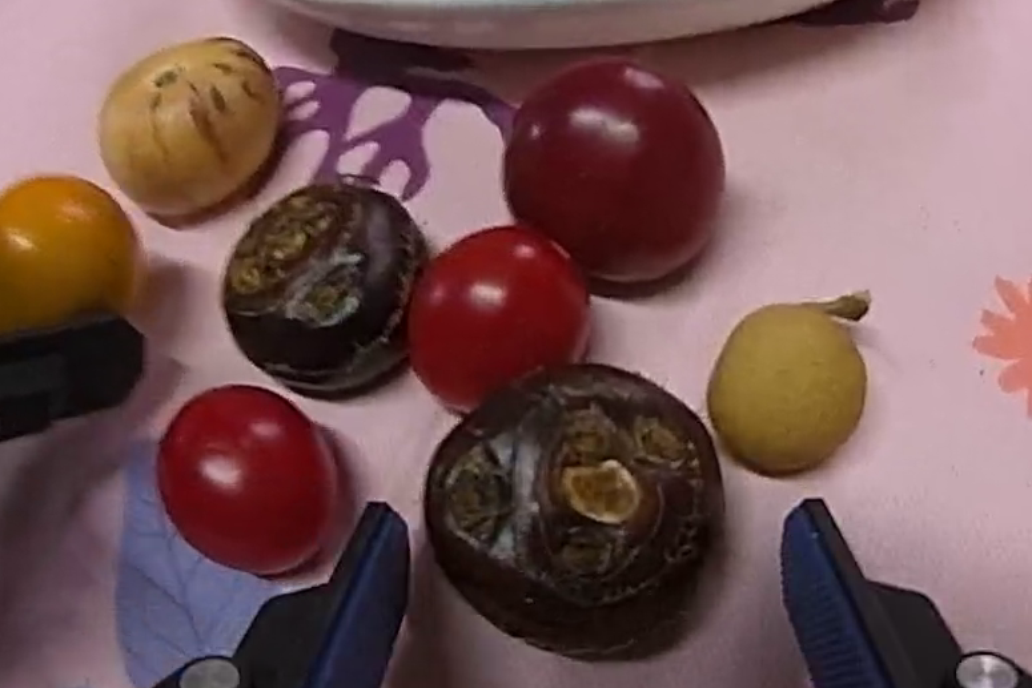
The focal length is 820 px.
(1) Once the picture is given a quarter turn to the right, is the small yellow fruit seen at 791,377 positioned higher or lower than the red cherry tomato seen at 502,300?
Solution: Lower
(2) With y measured upward from the image's bottom edge, is the y of the small yellow fruit seen at 791,377 greater than the y of the dark brown fruit seen at 577,491?
Solution: Yes
(3) Scanning upward from the bottom edge of the image, which of the dark brown fruit seen at 577,491 or the red cherry tomato seen at 502,300 do you hit first?
Solution: The dark brown fruit
(4) If a pointer moved straight across the picture from right to left, would it pass the dark brown fruit seen at 577,491 before the small yellow fruit seen at 791,377?
Solution: No
